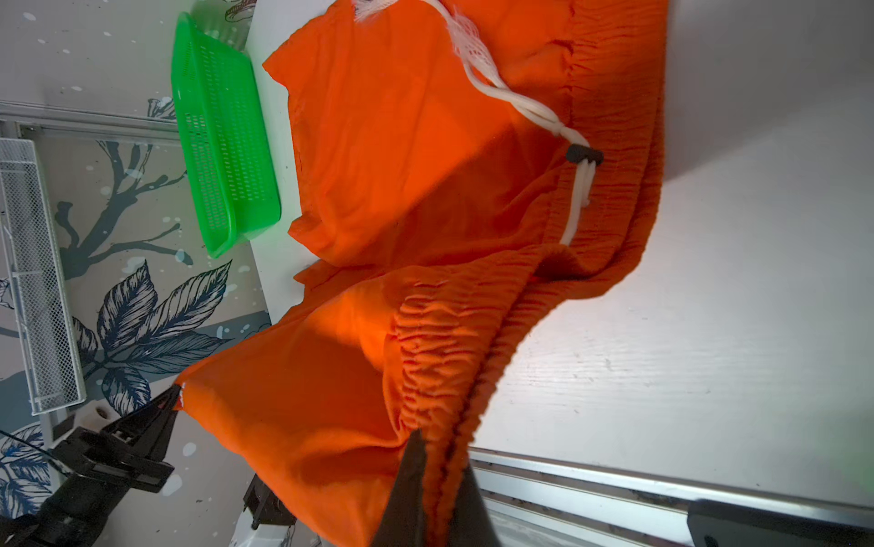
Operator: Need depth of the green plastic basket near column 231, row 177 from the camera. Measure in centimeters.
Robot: 51.8 centimeters
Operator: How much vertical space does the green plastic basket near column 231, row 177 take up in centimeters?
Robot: 10.1 centimeters
